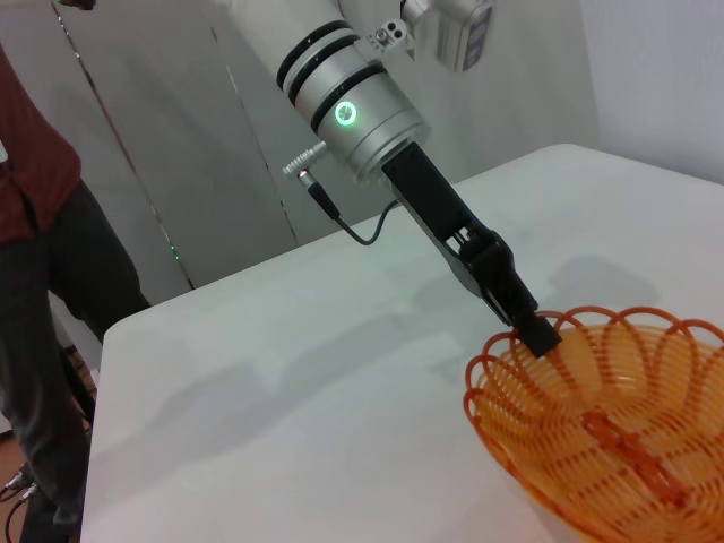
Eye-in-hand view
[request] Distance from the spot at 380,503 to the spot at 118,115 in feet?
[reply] 5.8ft
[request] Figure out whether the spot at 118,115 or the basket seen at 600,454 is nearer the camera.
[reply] the basket seen at 600,454
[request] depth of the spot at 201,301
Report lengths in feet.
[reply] 2.5ft
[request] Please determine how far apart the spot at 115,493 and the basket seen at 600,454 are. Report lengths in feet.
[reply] 1.1ft
